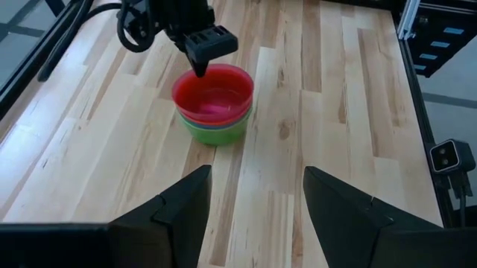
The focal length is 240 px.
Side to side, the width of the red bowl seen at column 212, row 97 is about 118 millimetres.
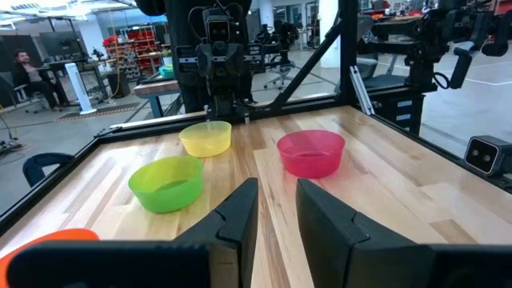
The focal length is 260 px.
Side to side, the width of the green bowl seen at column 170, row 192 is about 102 millimetres.
